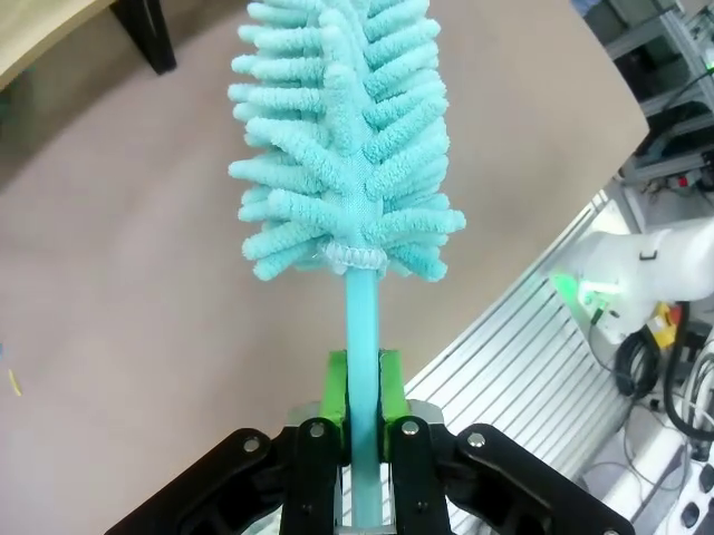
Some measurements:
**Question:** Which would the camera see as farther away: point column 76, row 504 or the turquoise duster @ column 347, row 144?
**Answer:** point column 76, row 504

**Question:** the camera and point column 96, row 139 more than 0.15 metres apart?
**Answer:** yes

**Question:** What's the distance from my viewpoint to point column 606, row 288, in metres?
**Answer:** about 0.599 metres

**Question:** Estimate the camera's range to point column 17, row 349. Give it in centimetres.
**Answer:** about 31.5 centimetres

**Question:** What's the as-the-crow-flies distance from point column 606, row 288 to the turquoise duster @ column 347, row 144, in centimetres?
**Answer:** about 65.1 centimetres

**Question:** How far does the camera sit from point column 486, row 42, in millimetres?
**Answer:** about 461 millimetres

